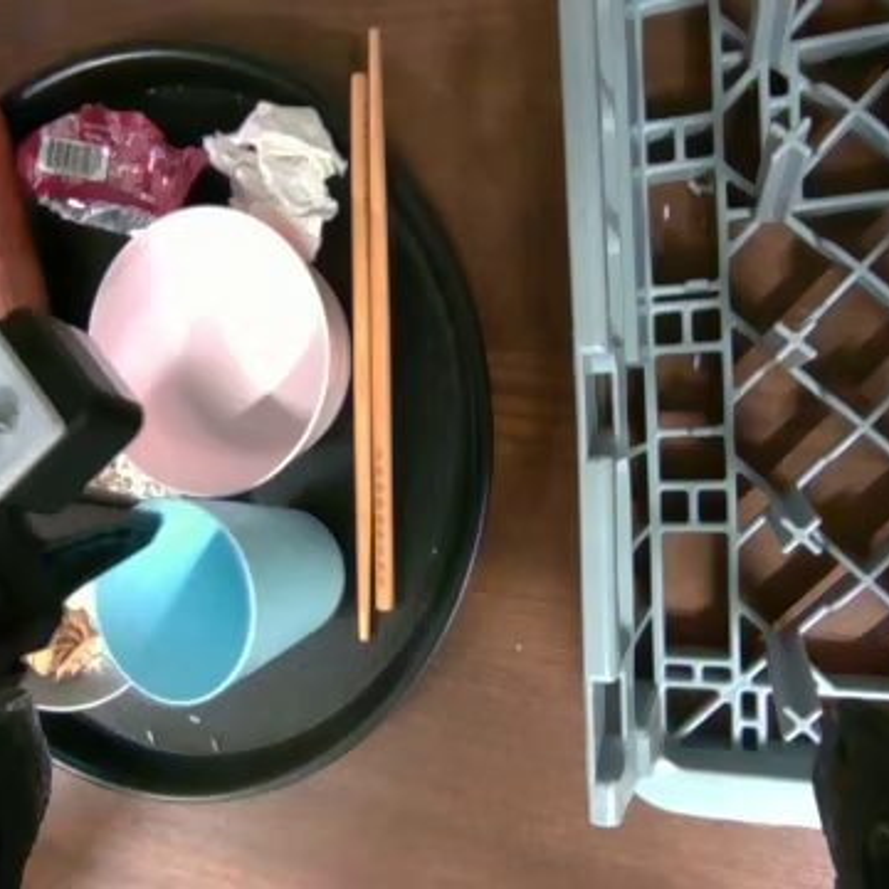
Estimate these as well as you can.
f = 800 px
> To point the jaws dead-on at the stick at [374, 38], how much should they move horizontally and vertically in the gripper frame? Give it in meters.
Left 0.021 meters, up 0.086 meters
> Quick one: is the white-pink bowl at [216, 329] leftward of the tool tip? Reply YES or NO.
YES
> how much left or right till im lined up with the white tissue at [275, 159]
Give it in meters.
Left 0.066 meters
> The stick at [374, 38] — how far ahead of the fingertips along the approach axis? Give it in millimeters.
301 millimeters
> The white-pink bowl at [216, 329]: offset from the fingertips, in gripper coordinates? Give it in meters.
Left 0.099 meters, down 0.039 meters, forward 0.296 meters
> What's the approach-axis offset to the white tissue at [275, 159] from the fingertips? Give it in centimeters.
29.9 centimeters
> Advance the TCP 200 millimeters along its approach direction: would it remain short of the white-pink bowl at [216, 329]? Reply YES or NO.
YES
